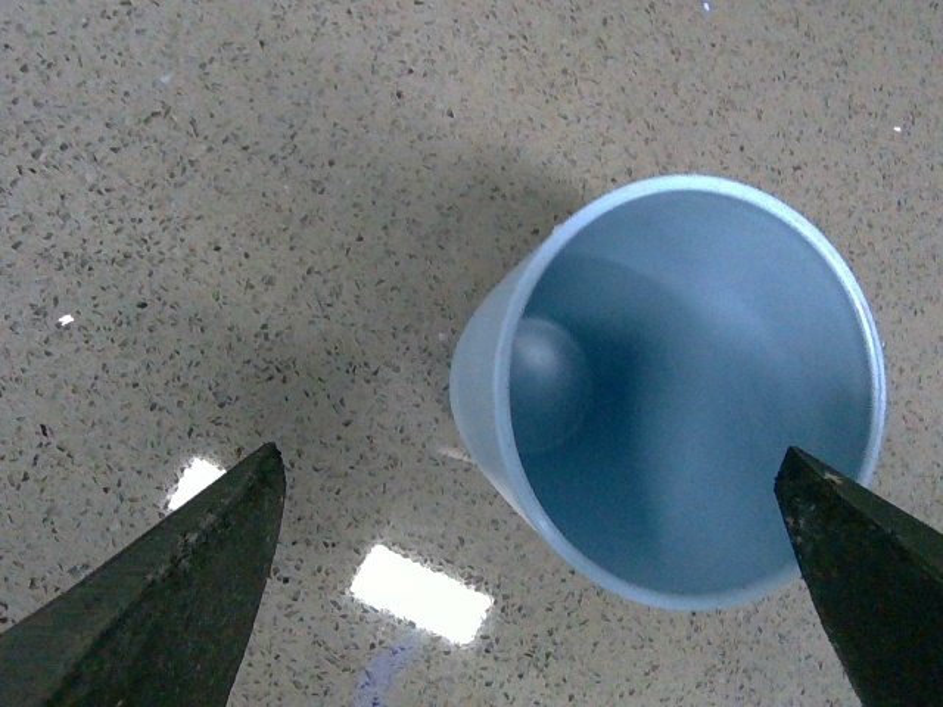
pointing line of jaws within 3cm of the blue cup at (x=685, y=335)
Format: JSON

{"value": false}

